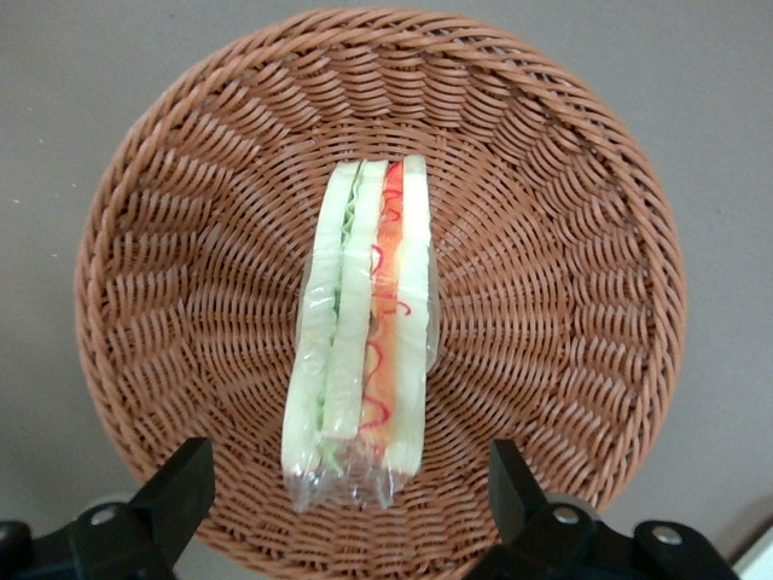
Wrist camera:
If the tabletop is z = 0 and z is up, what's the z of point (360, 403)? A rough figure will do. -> around 122 mm
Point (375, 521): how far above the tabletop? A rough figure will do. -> around 27 mm
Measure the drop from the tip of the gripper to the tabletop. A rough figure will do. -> around 122 mm
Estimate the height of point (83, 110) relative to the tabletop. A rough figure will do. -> around 0 mm
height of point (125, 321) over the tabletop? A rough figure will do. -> around 43 mm
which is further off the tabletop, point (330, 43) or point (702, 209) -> point (330, 43)
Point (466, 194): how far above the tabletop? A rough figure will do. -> around 18 mm
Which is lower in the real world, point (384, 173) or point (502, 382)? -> point (502, 382)
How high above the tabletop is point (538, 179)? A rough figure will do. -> around 20 mm
